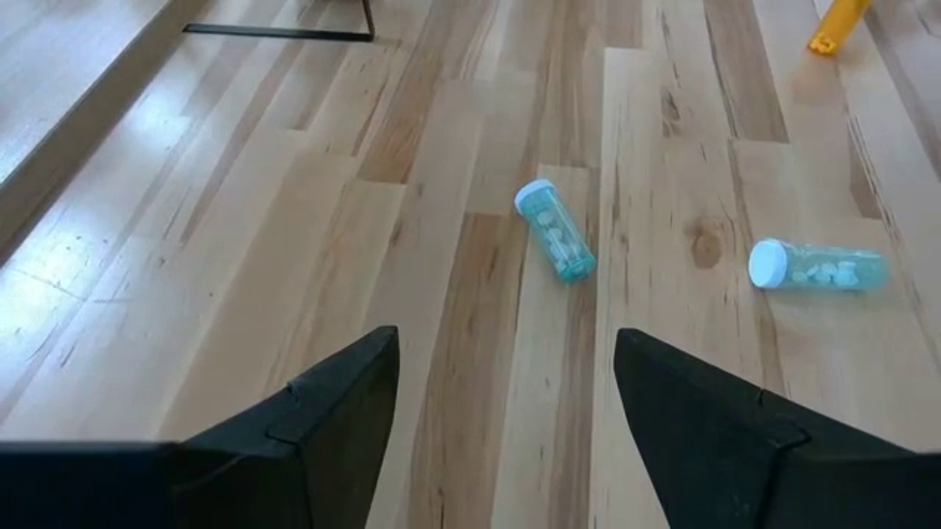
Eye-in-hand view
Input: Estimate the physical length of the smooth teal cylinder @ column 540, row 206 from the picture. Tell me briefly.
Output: Judging from the image, the smooth teal cylinder @ column 540, row 206 is about 6.6 centimetres long.
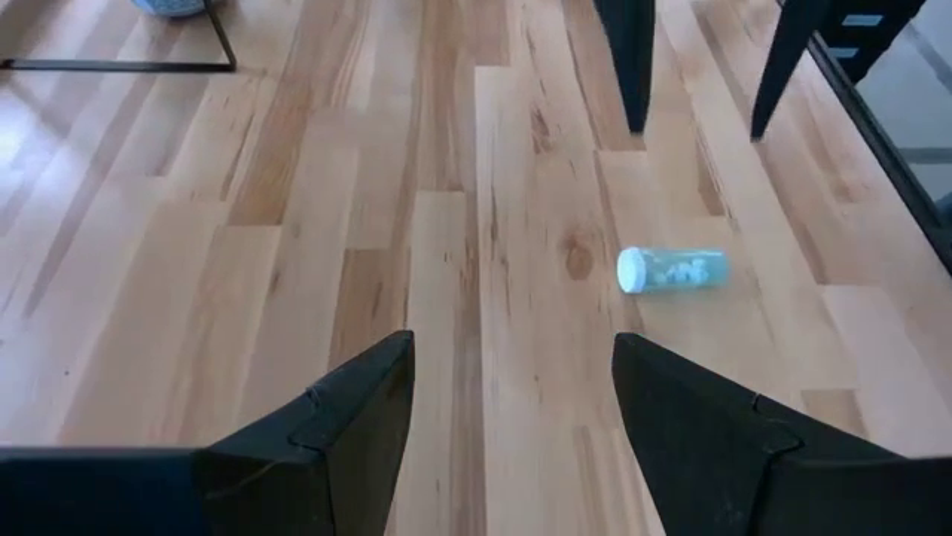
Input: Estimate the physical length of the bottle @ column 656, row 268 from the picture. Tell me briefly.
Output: Judging from the image, the bottle @ column 656, row 268 is about 6.9 centimetres long.
